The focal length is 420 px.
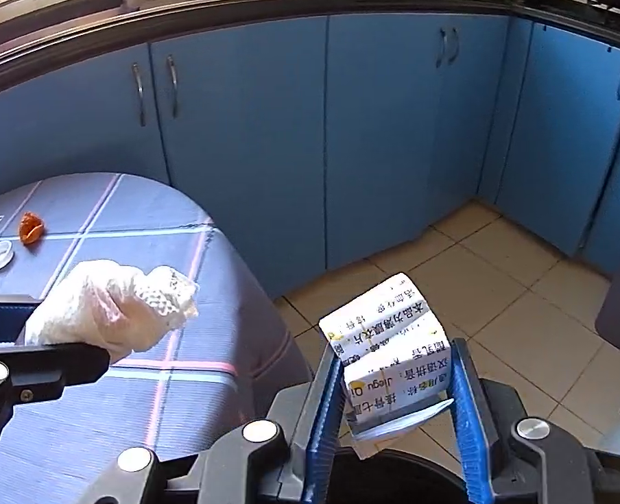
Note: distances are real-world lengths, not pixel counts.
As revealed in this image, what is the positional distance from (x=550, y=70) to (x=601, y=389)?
3.072 ft

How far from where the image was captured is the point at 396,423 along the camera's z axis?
0.340ft

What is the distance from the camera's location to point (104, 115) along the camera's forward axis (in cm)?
63.5

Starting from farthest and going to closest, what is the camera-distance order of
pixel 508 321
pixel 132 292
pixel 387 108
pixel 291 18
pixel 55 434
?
pixel 508 321 > pixel 387 108 > pixel 291 18 > pixel 55 434 > pixel 132 292

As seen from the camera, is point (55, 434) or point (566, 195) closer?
point (55, 434)

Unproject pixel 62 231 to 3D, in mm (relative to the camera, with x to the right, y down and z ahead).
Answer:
(-296, -22, 438)

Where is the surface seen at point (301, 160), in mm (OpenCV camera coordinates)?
(-23, -205, 943)

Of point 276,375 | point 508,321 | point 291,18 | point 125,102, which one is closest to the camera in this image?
point 276,375

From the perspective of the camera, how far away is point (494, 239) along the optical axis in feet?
4.45

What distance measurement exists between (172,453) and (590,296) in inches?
51.09

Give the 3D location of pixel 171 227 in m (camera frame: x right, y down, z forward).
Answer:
(-0.148, -0.025, 0.429)

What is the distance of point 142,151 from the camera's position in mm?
717

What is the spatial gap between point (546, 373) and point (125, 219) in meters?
0.99

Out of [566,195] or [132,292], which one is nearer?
[132,292]

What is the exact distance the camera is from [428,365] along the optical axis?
0.10 m

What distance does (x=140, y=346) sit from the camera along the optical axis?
146 mm

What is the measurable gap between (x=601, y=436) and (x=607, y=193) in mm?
719

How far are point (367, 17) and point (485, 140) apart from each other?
0.72 meters

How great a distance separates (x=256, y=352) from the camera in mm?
382

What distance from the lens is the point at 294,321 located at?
1.12 meters

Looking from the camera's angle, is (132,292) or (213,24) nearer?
(132,292)

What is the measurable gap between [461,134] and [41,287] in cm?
120.7

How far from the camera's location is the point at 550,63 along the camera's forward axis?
1.02 m
